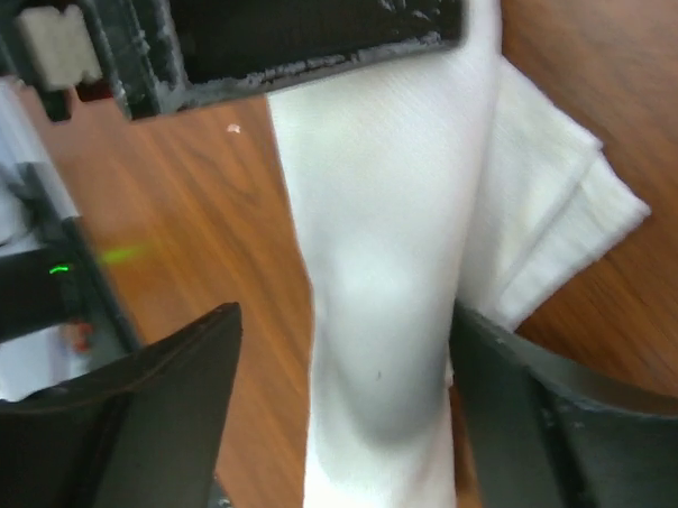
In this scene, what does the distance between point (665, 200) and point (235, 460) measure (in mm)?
273

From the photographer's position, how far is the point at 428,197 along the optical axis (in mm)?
118

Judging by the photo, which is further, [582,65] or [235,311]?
[235,311]

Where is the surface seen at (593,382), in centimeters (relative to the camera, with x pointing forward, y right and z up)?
(7.9, 4.6, -2.4)

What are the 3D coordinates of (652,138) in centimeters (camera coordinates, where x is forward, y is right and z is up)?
(10.4, 7.5, 2.8)

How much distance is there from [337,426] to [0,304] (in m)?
0.29

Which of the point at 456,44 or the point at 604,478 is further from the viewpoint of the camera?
the point at 456,44

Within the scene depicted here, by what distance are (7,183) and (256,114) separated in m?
0.34

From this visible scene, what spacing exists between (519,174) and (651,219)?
3.5 centimetres

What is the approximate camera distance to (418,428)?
14.0 centimetres

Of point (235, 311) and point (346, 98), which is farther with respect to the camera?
point (235, 311)

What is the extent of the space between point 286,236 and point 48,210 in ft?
0.91

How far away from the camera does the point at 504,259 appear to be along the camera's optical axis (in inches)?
5.30

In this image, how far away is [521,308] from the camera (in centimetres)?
13.5

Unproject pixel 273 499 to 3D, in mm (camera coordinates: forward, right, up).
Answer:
(264, -40, -148)

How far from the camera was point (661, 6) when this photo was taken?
3.83 inches

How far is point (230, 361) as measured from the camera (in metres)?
0.14

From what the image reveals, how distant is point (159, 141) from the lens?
24.5 cm

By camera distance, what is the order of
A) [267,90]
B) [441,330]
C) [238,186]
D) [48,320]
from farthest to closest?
[48,320]
[238,186]
[441,330]
[267,90]

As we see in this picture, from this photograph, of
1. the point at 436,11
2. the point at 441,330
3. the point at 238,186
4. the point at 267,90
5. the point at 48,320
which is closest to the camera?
the point at 267,90

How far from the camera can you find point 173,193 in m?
0.25

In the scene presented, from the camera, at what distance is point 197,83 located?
0.08 metres

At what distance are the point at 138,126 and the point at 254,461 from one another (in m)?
0.21
